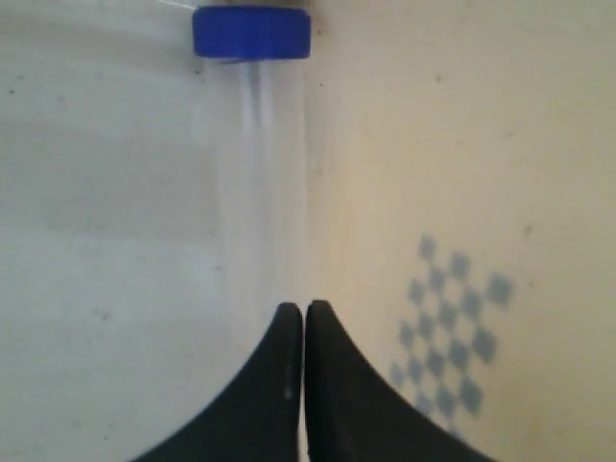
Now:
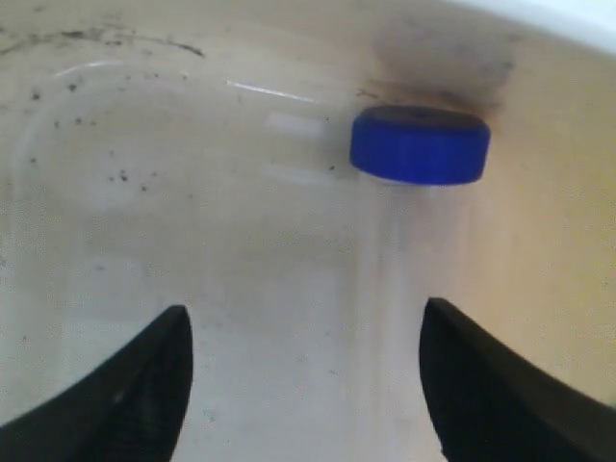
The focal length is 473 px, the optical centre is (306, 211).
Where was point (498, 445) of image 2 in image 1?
on the gripper
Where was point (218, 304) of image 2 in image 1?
[141, 199]
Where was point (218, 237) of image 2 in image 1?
[136, 134]
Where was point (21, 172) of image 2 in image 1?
out of view
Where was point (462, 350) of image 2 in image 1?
on the gripper
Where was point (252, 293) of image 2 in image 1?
[172, 187]
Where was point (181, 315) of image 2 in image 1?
on the gripper
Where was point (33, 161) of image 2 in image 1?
out of view
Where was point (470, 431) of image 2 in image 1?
on the gripper
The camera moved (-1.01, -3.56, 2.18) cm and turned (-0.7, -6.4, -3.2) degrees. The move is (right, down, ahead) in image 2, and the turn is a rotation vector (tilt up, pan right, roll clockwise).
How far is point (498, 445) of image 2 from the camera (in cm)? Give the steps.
Same point in image 1: it moves with the camera, so can't triangulate
Depth by eye ≈ 7.6 cm
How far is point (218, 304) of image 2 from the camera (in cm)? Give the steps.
Same point in image 1: (141, 199)
Lens distortion: small
Without the rotation = (141, 199) rotated by (0.7, 6.4, 3.2) degrees = (199, 186)
Parallax in y = 186 - 304 = -118 px
Pixels from centre = 186 - 211 = -25 px
Depth = (focal length · move down - pixels from centre · move ahead) / parallax = (473 · (-3.56) - (-25) · 2.18) / (-118) = (-1683.88 - (-54.5)) / (-118) = -1629.38 / (-118) = 13.8 cm
